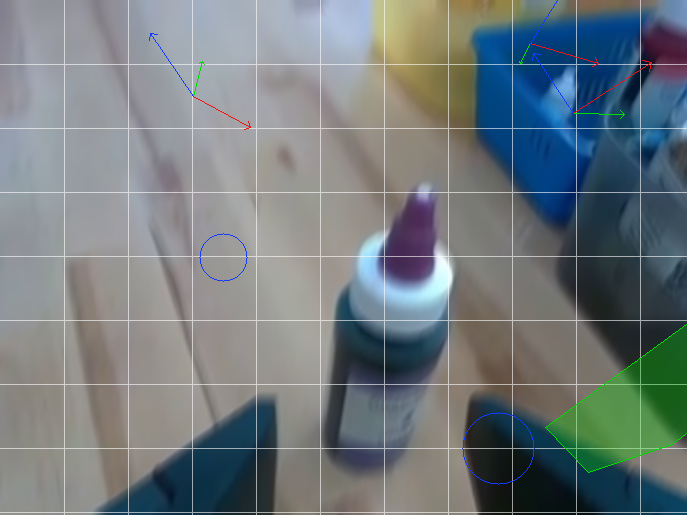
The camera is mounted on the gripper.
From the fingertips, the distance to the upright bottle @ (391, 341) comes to 62 millimetres.
